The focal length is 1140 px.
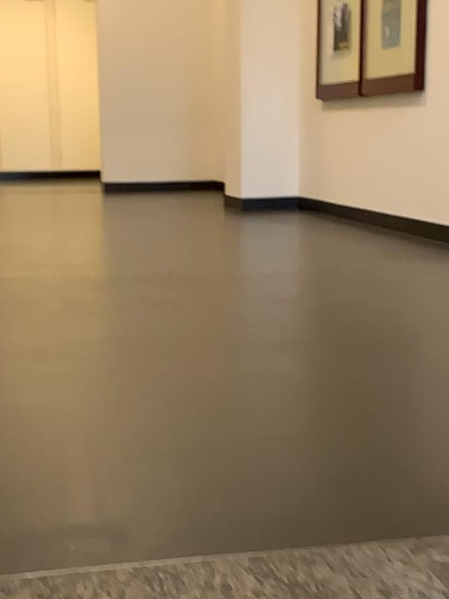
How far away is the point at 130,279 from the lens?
4510 mm

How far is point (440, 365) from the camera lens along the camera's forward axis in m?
3.06

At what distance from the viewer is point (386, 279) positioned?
14.7 ft

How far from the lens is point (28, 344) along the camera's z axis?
11.0 ft

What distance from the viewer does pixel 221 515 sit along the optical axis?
6.15ft

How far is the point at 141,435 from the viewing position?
2380 millimetres

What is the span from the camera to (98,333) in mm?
3497

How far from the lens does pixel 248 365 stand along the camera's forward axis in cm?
305
